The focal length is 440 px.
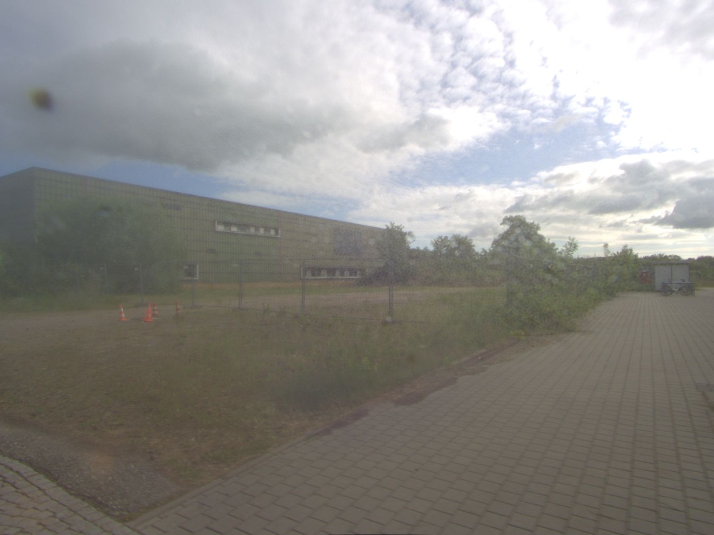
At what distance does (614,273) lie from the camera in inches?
1139

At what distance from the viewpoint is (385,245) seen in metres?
57.4

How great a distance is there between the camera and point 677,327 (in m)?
11.3

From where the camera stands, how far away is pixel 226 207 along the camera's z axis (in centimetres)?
5457

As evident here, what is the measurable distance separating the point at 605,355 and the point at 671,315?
9349mm

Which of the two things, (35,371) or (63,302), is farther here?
(63,302)

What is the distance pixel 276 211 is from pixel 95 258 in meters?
34.3

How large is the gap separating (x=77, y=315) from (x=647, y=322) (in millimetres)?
19313

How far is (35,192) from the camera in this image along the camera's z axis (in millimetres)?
38629

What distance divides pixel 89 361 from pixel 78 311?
12311mm

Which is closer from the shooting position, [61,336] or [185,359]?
[185,359]

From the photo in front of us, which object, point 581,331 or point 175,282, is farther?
point 175,282

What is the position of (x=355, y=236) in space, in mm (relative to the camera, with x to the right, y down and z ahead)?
(-99, -5199, 77700)

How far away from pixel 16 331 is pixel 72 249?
1902 cm

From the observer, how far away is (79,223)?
91.5ft

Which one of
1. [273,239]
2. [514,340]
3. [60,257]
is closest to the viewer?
[514,340]

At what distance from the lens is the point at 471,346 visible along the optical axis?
8.62 meters

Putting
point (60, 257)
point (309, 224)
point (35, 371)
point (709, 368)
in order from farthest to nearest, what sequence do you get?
point (309, 224), point (60, 257), point (35, 371), point (709, 368)

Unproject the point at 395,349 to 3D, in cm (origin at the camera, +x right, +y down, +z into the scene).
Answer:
(63, 130, 716)

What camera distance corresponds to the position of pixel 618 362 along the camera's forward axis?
7108mm

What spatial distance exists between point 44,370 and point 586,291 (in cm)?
2450

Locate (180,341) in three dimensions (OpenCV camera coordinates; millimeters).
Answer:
(-3872, 1575, 9810)

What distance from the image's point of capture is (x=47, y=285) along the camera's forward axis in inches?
983
